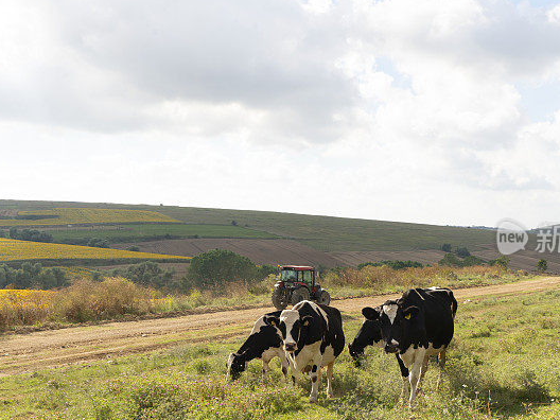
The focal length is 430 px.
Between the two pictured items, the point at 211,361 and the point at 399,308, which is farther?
the point at 211,361

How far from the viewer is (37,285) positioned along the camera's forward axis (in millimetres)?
43738

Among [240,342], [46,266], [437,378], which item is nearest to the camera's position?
[437,378]

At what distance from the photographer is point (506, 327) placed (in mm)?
15634

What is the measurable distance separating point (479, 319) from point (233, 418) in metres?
14.2

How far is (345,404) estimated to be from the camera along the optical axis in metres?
8.17

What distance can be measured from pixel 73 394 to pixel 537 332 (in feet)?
46.9

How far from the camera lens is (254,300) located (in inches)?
1053

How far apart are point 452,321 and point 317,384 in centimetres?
361

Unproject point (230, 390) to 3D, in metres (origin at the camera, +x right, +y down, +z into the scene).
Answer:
(-1.06, 3.98, 9.17)

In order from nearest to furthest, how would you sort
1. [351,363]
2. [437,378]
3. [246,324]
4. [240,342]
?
[437,378], [351,363], [240,342], [246,324]

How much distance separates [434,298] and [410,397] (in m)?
2.58

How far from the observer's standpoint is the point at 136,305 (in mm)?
23465

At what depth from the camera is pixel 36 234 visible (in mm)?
78640

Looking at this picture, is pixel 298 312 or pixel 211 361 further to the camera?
pixel 211 361

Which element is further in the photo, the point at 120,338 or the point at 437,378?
the point at 120,338

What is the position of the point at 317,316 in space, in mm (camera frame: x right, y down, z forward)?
(872, 2456, 9545)

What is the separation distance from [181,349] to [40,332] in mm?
8429

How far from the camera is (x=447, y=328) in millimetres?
9436

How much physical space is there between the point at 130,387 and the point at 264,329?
3.41m

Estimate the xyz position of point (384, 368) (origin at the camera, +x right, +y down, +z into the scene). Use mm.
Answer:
(2662, 4049, 10431)

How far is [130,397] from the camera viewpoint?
922 centimetres

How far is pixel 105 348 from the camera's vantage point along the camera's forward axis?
16181 mm
